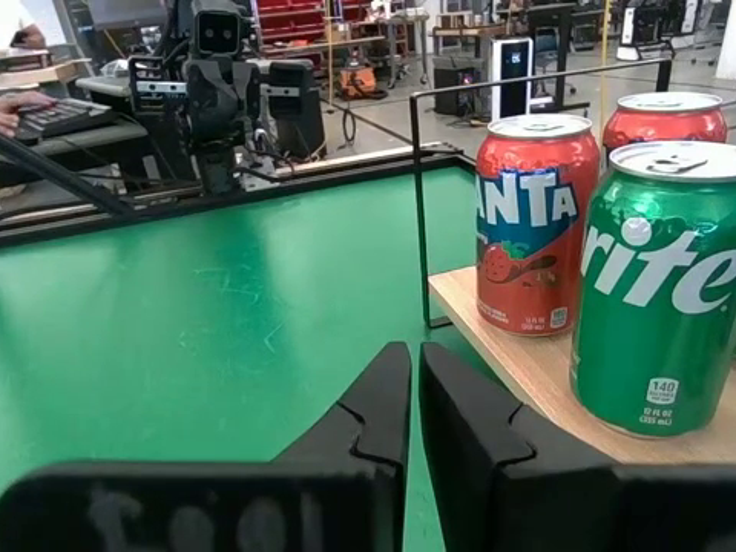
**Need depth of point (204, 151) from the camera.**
69.6 centimetres.

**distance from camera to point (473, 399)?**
7.7 centimetres.

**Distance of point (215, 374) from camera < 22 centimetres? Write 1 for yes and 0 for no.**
0

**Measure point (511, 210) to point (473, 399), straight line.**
20.6 centimetres.

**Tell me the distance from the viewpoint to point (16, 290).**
52.1 centimetres.

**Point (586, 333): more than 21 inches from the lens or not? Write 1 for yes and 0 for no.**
0

